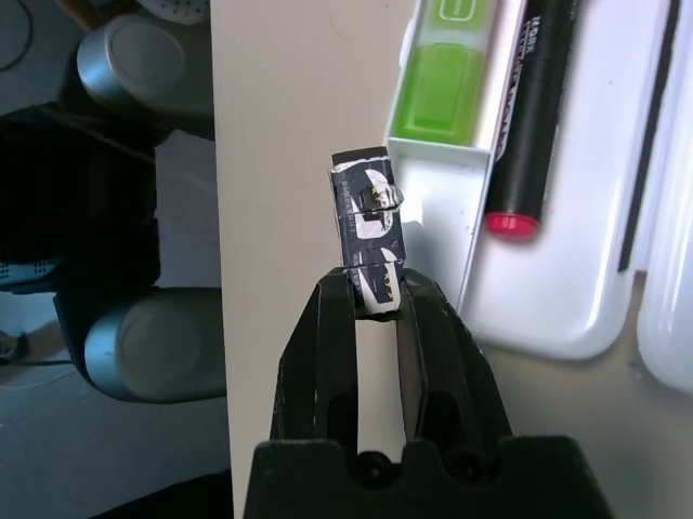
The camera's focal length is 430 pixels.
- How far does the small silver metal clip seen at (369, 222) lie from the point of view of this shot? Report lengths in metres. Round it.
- 0.11 m.
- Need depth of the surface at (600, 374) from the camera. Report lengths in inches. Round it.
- 5 in.
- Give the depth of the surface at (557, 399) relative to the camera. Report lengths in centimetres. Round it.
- 14 cm.
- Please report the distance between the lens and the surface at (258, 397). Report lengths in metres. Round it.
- 0.17 m.
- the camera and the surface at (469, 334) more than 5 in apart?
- No.
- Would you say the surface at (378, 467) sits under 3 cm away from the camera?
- No.
